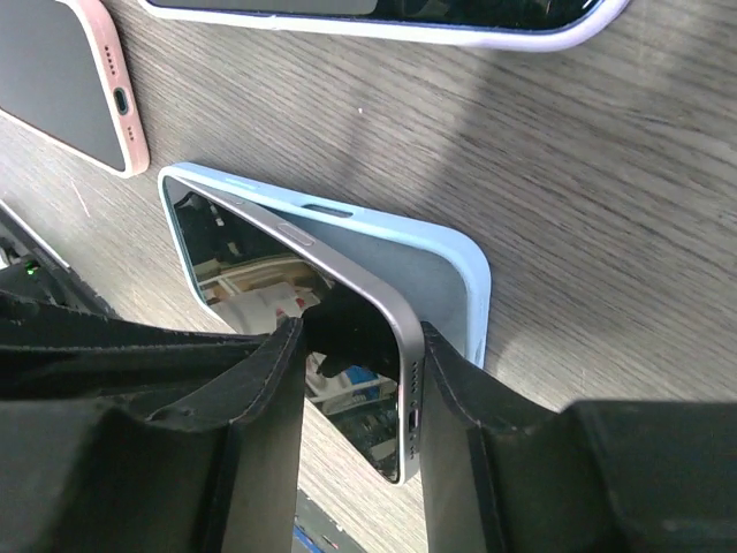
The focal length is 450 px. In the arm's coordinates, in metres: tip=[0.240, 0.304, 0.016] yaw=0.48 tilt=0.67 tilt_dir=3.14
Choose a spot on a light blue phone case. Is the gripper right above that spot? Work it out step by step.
Light blue phone case: pixel (431, 262)
Where the gripper would land: (361, 330)
Gap right in the image: about 0.021 m
Gap up in the image: about 0.031 m
Image right, in the arm's axes = (cos(yaw), sin(yaw)) = (cos(0.48), sin(0.48)) = (0.887, 0.462)
Image up, in the arm's axes = (-sin(yaw), cos(yaw)) = (-0.462, 0.887)
Move = gap right * image right + gap up * image up = 0.021 * (0.887, 0.462) + 0.031 * (-0.462, 0.887) = (0.004, 0.037) m
Goal = tip + move = (0.240, 0.304) + (0.004, 0.037) = (0.244, 0.341) m
Length of the move = sqrt(0.004^2 + 0.037^2) = 0.037 m
Lined up (within 0.02 m)? 0.037 >= 0.02, so no
